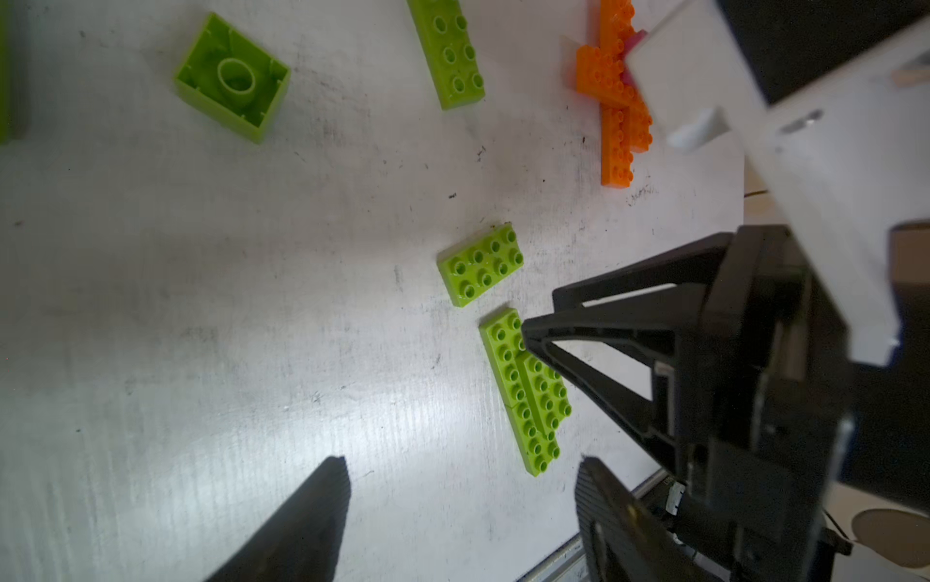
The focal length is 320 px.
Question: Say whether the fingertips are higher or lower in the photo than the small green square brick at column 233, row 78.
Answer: Lower.

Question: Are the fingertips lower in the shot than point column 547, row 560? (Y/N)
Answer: N.

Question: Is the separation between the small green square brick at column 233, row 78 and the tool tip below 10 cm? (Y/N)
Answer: N.

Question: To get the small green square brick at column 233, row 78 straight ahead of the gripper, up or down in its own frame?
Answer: Up.

